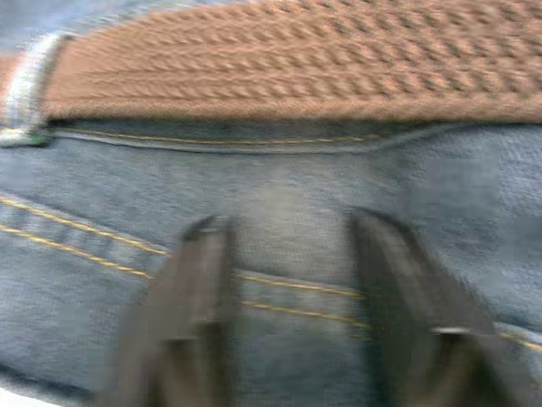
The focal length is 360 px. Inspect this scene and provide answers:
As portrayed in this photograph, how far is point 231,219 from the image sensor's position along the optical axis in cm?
10.5

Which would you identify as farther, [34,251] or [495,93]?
[34,251]

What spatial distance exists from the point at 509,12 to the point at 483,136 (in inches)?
1.17

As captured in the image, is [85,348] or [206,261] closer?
[206,261]

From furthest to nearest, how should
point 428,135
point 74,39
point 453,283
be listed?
point 74,39
point 428,135
point 453,283

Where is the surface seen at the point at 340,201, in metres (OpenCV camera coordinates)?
(0.019, -0.001, 0.101)

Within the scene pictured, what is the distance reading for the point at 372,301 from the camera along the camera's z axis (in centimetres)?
8.3

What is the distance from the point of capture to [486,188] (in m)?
0.083

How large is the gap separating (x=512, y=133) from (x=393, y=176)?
28 mm

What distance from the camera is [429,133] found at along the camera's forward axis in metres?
0.089

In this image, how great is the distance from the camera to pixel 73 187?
0.115 meters

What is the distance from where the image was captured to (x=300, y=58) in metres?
0.095

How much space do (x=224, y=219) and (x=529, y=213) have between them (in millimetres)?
72

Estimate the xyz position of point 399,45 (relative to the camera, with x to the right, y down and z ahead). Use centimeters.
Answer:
(3.1, -3.8, 8.7)

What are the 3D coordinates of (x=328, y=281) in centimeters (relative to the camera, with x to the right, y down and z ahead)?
(1.5, 2.0, 9.4)

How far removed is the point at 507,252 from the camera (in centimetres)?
8.4

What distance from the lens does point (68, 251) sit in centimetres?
10.7

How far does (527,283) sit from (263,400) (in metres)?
0.066

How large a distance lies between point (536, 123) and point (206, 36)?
8.9cm

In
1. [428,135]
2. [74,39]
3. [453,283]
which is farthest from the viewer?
[74,39]

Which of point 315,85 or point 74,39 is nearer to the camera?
point 315,85

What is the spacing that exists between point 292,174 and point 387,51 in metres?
0.040

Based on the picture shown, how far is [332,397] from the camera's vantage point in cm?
8.3
